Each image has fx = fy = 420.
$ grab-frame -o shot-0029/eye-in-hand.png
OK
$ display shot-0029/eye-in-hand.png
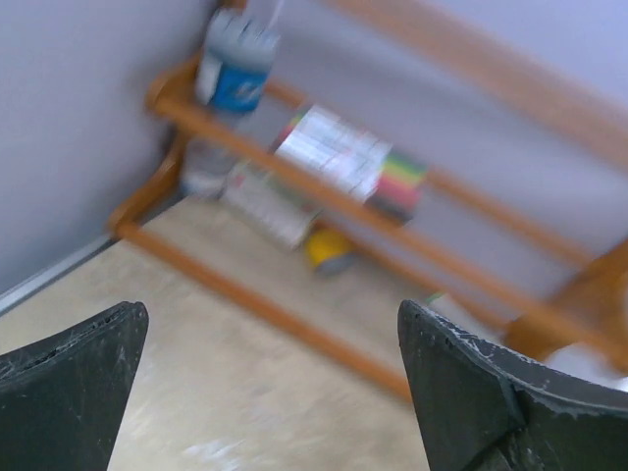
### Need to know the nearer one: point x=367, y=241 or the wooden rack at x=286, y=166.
The wooden rack at x=286, y=166

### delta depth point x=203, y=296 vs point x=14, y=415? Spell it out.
Fourteen inches

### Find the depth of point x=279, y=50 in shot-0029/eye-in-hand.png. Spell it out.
Eighteen inches

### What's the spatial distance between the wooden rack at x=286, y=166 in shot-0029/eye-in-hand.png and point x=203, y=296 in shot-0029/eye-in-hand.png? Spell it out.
Six inches

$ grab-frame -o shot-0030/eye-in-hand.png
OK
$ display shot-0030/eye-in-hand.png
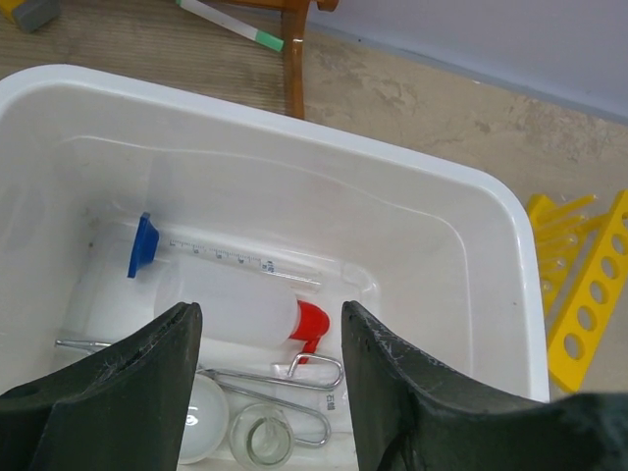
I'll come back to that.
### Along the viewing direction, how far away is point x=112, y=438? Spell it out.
Three inches

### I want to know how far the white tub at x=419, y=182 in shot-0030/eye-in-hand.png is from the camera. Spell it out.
Eleven inches

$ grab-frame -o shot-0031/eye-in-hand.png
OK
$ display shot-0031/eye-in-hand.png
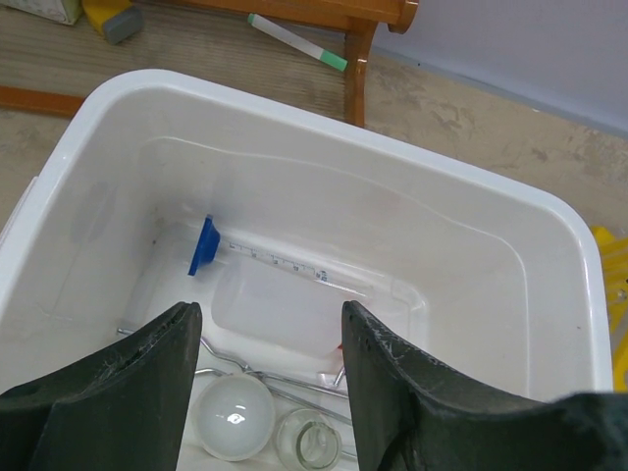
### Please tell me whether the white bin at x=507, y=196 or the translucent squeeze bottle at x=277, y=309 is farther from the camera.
The translucent squeeze bottle

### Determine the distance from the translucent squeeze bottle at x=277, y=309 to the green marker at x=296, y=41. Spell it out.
Twelve inches

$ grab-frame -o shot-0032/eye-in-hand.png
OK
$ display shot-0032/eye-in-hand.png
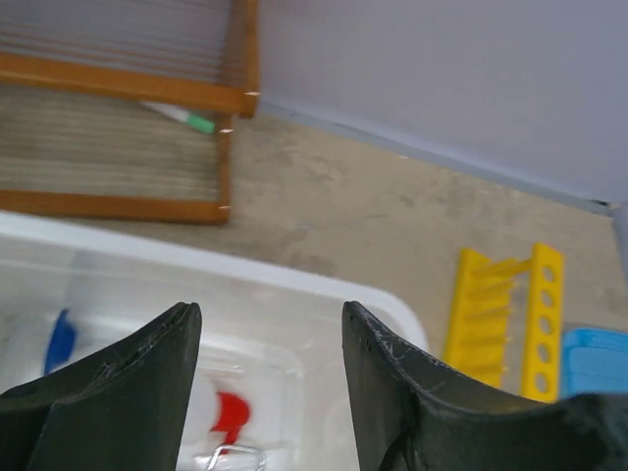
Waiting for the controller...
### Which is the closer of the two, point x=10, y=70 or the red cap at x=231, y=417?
Point x=10, y=70

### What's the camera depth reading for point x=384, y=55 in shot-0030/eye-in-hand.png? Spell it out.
Twenty-one inches

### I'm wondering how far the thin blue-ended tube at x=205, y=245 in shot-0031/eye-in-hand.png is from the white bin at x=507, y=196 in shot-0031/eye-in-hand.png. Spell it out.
Nine inches

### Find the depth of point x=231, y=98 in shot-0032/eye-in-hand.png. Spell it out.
Thirteen inches

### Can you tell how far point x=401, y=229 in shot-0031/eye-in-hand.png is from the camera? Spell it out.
Thirteen inches

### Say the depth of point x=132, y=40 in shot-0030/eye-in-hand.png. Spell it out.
Seventeen inches

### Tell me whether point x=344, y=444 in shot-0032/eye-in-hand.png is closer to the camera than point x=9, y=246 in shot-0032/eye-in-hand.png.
No

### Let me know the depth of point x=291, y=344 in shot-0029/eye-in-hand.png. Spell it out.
Seventeen inches

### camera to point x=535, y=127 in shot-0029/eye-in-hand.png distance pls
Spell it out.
Seventeen inches

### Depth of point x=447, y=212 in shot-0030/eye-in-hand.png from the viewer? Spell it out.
Twelve inches

